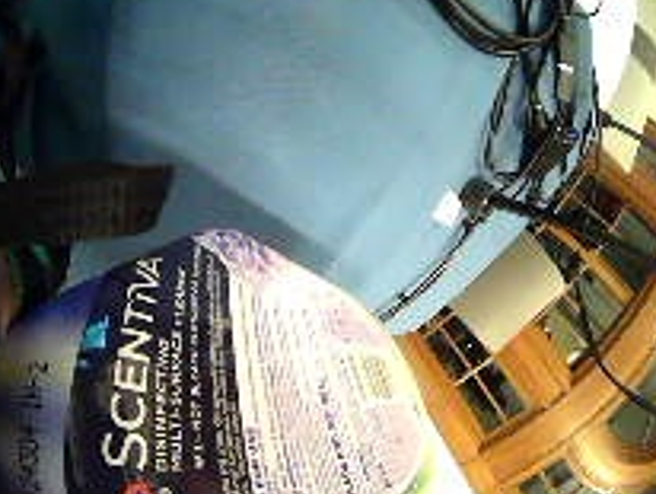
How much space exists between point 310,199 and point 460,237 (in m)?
0.170

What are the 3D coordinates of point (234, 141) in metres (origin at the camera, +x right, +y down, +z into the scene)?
(-0.040, -0.045, 0.095)

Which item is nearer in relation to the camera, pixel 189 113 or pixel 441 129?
pixel 189 113

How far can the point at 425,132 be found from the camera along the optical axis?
0.133 meters

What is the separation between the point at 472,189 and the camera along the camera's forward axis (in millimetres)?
183

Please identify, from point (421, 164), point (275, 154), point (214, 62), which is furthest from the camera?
point (421, 164)

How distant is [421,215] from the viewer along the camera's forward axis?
0.580ft

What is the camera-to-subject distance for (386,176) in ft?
0.463

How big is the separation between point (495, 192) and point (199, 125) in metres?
0.221

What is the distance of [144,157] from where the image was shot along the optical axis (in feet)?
0.266

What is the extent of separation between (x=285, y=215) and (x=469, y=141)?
14.1 cm

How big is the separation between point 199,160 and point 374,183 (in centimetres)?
9.5

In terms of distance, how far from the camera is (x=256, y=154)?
102 millimetres

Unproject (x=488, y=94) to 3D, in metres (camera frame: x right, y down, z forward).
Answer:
(0.112, -0.110, 0.132)

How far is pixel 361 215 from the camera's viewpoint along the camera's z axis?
0.493 feet

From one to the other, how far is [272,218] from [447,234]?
0.163 meters

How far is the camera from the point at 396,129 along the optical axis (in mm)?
124

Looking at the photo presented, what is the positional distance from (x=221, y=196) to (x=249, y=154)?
0.024 metres

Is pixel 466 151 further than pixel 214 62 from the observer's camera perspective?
Yes

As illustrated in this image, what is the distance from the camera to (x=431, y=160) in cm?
14.9

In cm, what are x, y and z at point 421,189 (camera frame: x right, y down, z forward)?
(6.5, -4.1, 16.1)

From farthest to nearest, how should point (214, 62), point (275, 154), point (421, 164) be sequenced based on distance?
point (421, 164) > point (275, 154) > point (214, 62)

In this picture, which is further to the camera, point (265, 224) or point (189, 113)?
point (265, 224)
